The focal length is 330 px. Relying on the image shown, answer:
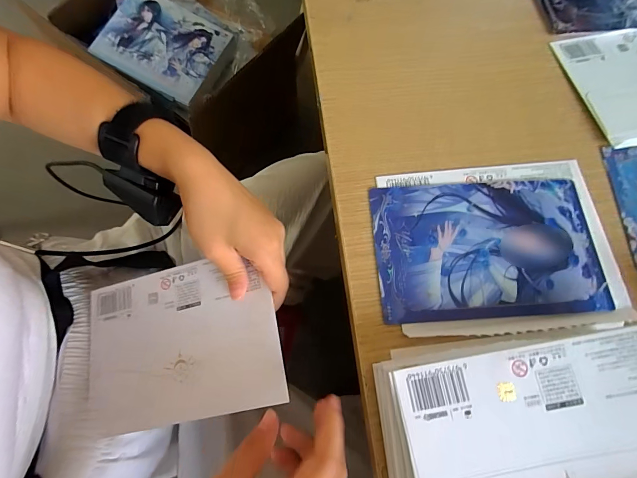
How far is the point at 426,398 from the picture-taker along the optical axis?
0.664ft

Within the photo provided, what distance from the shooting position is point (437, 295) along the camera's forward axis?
24.5cm

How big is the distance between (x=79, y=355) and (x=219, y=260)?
16.5 centimetres

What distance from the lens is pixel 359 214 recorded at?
26.7cm

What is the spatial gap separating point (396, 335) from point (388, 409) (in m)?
0.050

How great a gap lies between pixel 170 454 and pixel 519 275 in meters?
0.393

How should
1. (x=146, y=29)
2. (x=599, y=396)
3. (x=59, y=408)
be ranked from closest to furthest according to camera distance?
1. (x=599, y=396)
2. (x=59, y=408)
3. (x=146, y=29)

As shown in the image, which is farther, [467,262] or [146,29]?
[146,29]

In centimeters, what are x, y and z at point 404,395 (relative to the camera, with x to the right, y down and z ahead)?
(5.3, 9.6, 20.2)

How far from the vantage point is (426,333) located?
0.781 ft

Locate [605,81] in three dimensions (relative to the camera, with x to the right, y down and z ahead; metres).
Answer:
(0.271, -0.149, 0.311)

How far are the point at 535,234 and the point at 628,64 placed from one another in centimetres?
21.8

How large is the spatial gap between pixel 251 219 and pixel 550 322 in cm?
23.0

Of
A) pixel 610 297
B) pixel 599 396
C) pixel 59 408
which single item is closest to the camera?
pixel 599 396

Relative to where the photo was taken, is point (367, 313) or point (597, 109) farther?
point (597, 109)

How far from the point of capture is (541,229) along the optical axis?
26.5cm

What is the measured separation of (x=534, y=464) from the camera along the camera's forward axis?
0.193 m

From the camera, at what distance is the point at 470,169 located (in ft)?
0.917

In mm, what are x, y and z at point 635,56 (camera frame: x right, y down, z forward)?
(311, -179, 324)

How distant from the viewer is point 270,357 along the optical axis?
256 mm

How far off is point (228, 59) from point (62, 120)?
1.874ft

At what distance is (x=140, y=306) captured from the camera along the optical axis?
0.295 meters

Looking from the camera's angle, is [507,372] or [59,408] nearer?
[507,372]
